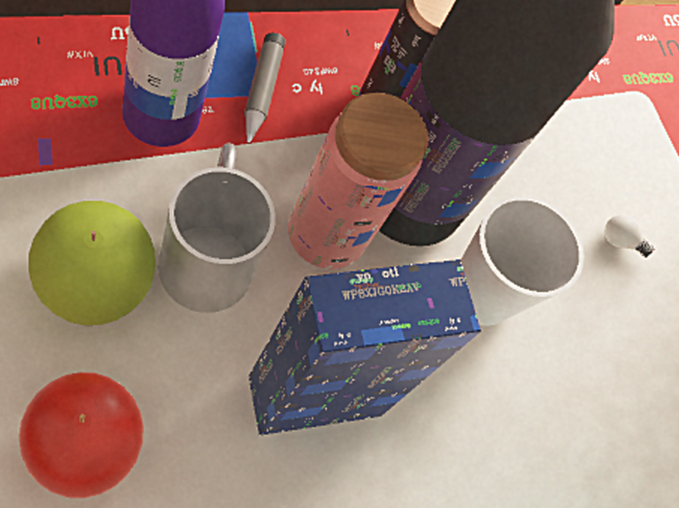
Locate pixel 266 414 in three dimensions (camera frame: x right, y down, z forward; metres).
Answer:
(-0.047, 0.101, 0.597)

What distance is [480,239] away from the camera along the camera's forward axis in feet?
2.04

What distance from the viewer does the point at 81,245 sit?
1.860 ft

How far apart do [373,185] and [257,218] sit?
0.10m

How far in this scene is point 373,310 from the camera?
478 mm

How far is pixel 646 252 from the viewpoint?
74.1 cm

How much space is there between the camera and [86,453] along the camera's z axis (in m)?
0.53

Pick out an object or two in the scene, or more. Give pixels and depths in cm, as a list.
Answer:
- marker (263, 83): 71.5 cm
- jar (357, 179): 56.4 cm
- box (360, 343): 46.9 cm

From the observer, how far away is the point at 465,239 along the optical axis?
2.378 feet

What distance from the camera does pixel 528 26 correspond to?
1.610ft

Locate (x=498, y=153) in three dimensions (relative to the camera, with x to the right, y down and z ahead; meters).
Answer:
(0.098, -0.063, 0.585)

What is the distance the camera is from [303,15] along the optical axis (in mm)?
774
